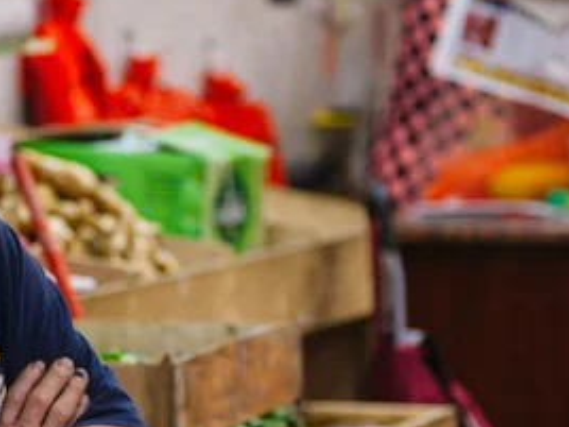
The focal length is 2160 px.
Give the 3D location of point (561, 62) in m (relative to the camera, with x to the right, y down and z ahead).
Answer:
(0.71, -0.39, 5.55)

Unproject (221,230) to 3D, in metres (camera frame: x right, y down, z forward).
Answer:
(-0.14, 0.04, 4.87)

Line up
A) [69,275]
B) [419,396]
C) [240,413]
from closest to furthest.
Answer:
1. [240,413]
2. [69,275]
3. [419,396]

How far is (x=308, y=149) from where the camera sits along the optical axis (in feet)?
23.3

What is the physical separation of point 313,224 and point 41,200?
3.89 feet

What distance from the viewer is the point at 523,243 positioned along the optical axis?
214 inches

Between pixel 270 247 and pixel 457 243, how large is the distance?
681mm

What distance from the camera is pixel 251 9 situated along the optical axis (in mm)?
6684

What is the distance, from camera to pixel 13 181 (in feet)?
13.7

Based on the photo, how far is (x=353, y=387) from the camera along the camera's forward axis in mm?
5930

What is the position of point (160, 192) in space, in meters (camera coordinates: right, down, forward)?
(-0.27, -0.05, 4.74)

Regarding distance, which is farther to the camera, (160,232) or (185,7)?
(185,7)

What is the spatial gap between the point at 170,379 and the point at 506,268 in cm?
241

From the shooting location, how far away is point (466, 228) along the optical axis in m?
5.49

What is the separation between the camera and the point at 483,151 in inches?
228

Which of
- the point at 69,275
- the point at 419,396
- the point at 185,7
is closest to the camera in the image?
the point at 69,275

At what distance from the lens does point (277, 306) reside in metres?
4.83

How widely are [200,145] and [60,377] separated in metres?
2.39

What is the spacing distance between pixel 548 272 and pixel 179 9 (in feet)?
4.90

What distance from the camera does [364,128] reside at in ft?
24.0

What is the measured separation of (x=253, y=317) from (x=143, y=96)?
130 cm

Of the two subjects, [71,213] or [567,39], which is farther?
[567,39]
